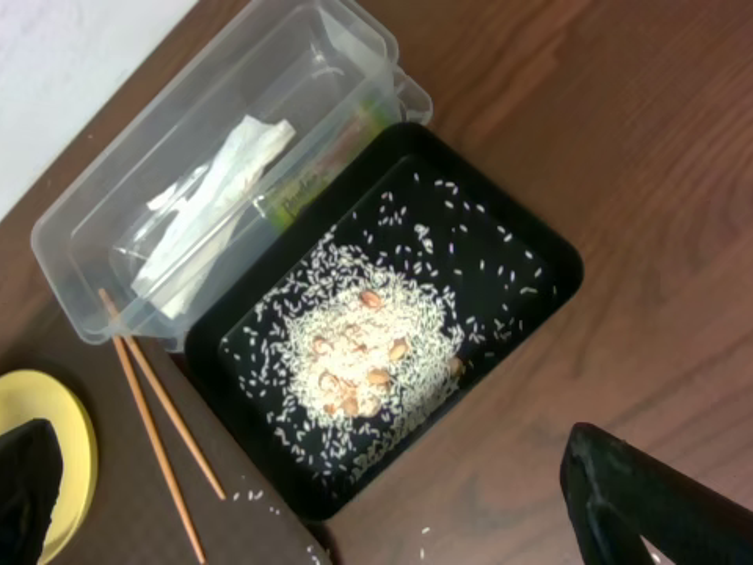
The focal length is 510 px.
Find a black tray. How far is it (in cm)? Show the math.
Position in the image: (505, 240)
Endpoints: (235, 438), (501, 192)
Apparent span = sqrt((501 - 235)^2 + (438 - 192)^2) = 362 px
Physical span: about 29.3 cm
Depth = focal length * physical span / apparent span = 510 * 29.3 / 362 = 41.3 cm
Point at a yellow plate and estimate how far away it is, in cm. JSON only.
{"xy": [24, 394], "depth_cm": 51.5}
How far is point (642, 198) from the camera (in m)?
0.36
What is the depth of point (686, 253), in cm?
34.5
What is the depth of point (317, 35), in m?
0.47
